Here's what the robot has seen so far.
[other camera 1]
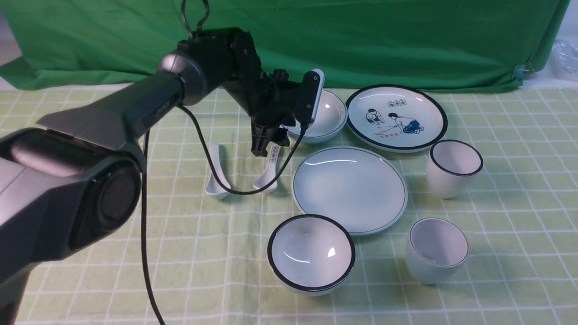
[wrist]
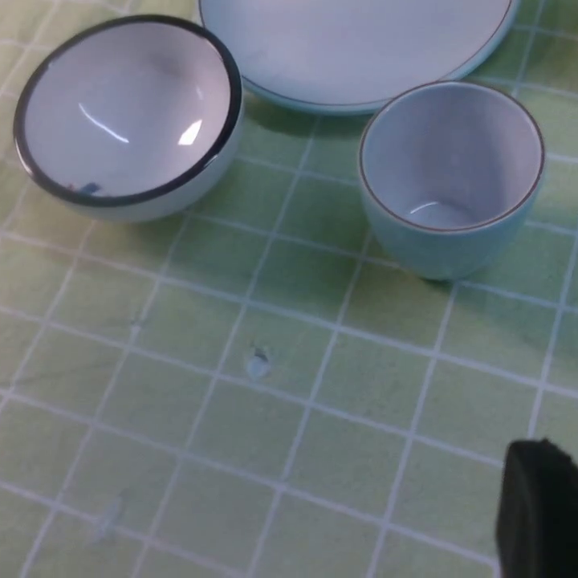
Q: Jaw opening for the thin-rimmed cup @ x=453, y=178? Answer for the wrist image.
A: ~0.073 m
